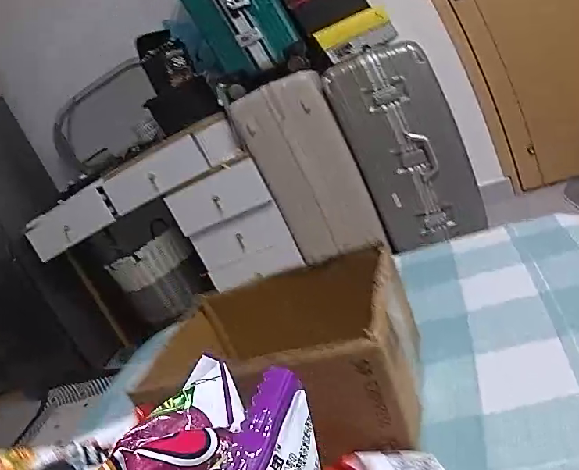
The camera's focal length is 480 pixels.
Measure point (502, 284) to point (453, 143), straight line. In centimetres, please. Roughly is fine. 122 centimetres
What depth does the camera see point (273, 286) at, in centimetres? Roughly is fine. 47 centimetres
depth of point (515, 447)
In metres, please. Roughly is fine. 0.28 metres
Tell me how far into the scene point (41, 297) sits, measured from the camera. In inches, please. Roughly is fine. 79 inches
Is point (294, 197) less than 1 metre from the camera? No
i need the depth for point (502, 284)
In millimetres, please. 492 millimetres
